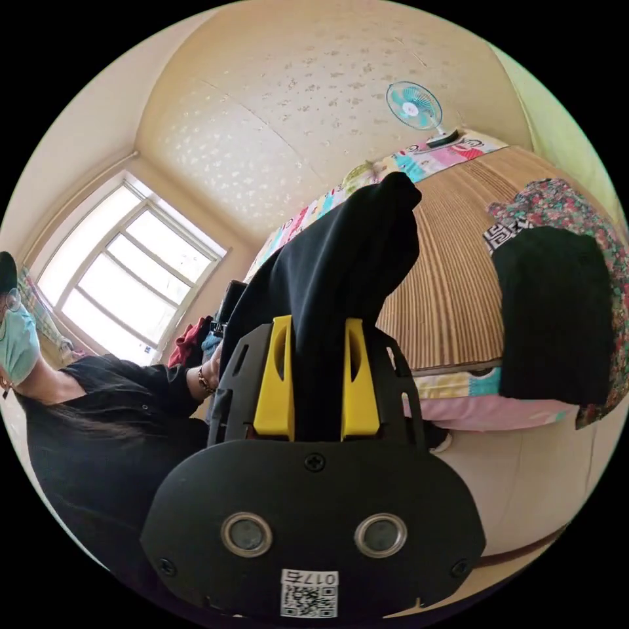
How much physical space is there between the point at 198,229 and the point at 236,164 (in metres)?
0.893

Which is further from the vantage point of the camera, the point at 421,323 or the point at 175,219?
the point at 175,219

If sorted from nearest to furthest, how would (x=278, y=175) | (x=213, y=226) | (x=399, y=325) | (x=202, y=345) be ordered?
(x=399, y=325) < (x=202, y=345) < (x=278, y=175) < (x=213, y=226)

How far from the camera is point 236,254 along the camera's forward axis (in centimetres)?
206.8

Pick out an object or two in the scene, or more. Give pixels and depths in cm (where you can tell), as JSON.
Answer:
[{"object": "mat", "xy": [452, 275], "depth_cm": 30.8}, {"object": "window", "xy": [124, 275]}, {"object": "black pants", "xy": [334, 275]}, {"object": "fan", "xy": [414, 105]}, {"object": "folded black garment", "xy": [553, 314]}, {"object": "patterned quilt", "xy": [458, 386]}]

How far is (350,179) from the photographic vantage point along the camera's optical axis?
3.313 feet

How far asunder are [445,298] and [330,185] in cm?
152.2

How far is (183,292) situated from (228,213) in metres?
1.065

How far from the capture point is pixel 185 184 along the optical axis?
1498 millimetres

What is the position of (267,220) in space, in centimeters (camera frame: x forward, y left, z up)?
(182.5, 49.9, 112.5)

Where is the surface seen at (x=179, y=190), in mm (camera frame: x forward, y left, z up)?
(1539, 1625, 1608)

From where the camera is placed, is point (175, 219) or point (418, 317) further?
point (175, 219)

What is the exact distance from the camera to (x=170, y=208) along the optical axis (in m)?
1.519

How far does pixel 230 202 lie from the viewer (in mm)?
1690

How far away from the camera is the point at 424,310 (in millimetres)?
320

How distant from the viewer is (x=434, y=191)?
46.5cm

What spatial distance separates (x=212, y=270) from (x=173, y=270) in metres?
0.481

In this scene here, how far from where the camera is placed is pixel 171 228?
5.528ft
